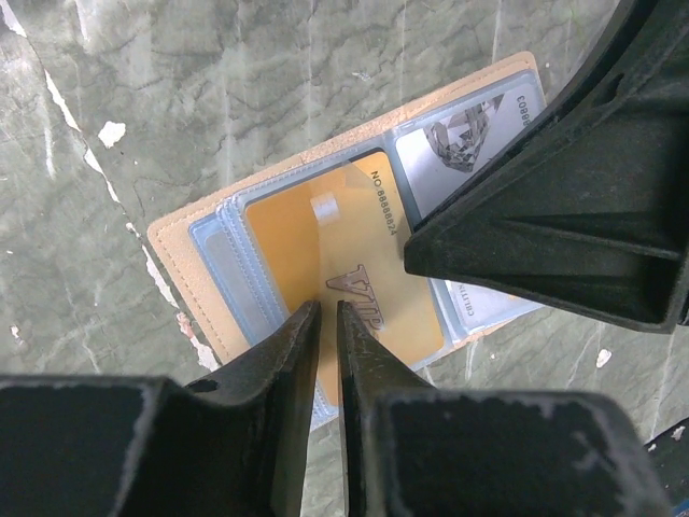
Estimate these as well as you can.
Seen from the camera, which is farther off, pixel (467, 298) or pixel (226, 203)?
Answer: Pixel (467, 298).
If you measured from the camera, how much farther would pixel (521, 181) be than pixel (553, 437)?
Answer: 3.5 in.
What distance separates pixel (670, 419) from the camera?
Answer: 9.7 in.
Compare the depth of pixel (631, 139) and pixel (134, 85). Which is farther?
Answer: Pixel (134, 85).
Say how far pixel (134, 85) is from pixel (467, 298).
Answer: 5.8 in.
